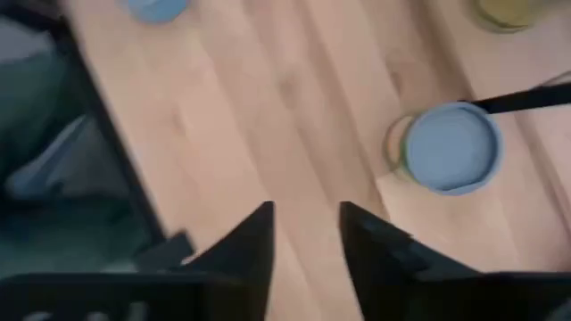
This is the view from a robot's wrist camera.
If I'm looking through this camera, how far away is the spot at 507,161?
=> Estimated at 10 in.
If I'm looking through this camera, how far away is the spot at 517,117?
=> Estimated at 10 in.
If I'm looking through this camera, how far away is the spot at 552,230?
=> Estimated at 10 in.
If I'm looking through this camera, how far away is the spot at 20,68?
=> Estimated at 10 in.
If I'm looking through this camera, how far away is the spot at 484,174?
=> Estimated at 8 in.
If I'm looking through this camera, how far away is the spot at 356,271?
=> Estimated at 3 in.
